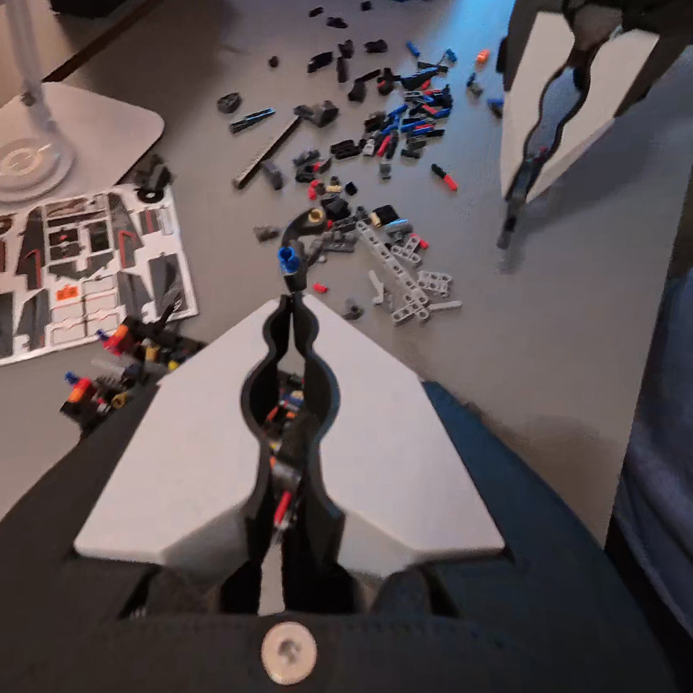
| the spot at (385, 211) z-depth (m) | 0.366 |
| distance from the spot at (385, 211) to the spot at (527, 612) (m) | 0.338 |
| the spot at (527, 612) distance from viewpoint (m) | 0.060 |
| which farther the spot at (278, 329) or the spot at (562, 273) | spot at (562, 273) |
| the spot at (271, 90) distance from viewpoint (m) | 0.439 |
